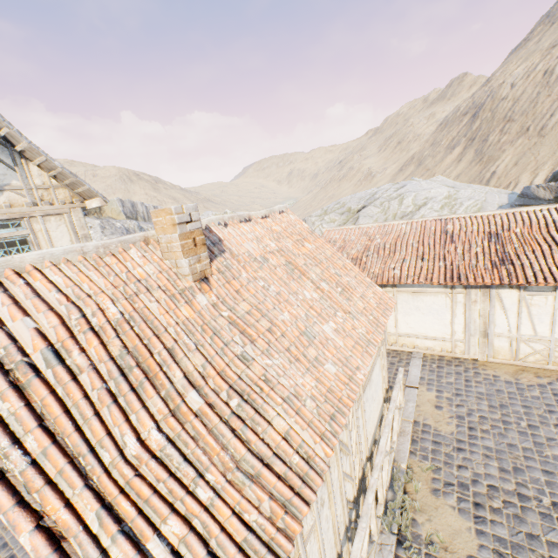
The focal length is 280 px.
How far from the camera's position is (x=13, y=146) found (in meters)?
7.40

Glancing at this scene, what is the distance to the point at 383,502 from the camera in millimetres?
5469

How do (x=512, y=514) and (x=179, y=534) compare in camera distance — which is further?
(x=512, y=514)

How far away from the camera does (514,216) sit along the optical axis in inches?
388

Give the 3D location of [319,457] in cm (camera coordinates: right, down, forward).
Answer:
(51, 223, 349)

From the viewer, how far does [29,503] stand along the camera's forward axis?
6.85 feet

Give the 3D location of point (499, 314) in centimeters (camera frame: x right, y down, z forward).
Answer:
(690, 111, 875)

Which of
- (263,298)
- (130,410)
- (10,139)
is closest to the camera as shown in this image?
(130,410)

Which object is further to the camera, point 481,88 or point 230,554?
point 481,88

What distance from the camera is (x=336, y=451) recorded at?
416 cm

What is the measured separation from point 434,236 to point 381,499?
8611 mm

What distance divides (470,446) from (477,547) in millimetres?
2185

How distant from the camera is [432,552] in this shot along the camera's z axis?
4820mm

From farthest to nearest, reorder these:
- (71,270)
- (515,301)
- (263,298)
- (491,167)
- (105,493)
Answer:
(491,167) → (515,301) → (263,298) → (71,270) → (105,493)

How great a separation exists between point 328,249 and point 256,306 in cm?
383

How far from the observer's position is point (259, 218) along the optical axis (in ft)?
23.7

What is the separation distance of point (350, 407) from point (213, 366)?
7.39 feet

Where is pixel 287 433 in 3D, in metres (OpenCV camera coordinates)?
(0.10, 1.96, 3.54)

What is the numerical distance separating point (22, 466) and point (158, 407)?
42.1 inches

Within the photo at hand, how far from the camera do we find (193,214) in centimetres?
448

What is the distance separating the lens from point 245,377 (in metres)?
3.78

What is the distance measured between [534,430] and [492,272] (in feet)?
13.4

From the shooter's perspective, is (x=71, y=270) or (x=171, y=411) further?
(x=71, y=270)
